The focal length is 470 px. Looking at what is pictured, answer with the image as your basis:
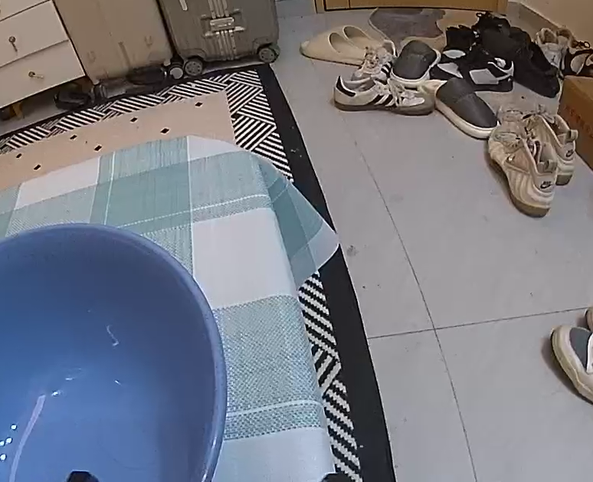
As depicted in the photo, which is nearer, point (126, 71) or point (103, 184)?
point (103, 184)

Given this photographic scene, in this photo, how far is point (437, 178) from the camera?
123.0 cm

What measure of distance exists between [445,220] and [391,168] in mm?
230

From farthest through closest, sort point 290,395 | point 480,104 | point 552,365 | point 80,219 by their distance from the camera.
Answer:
1. point 480,104
2. point 552,365
3. point 80,219
4. point 290,395

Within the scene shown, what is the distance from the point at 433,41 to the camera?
1.798 metres

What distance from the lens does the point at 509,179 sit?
116.7 centimetres

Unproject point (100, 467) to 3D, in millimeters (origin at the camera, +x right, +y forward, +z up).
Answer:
(-95, 195, -109)

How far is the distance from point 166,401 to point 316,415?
85 millimetres

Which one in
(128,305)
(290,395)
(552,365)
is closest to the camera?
(128,305)

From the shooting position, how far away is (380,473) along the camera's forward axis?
0.682 metres

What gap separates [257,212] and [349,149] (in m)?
1.030

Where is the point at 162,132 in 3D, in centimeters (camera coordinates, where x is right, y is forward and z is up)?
(-42.5, 149.7, 37.5)

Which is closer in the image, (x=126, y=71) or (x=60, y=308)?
(x=60, y=308)

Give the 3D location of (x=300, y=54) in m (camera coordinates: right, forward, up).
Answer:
(0.048, 1.864, 0.790)

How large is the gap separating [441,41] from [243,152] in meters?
1.737

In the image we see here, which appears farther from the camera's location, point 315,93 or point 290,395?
point 315,93

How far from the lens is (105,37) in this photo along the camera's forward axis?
162.3cm

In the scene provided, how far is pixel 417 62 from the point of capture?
156.6cm

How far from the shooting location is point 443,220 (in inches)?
43.96

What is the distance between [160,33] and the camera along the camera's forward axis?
1.663m

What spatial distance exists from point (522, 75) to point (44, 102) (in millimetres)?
1975

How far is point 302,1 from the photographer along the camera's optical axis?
2205 millimetres

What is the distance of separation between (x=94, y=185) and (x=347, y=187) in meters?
0.880
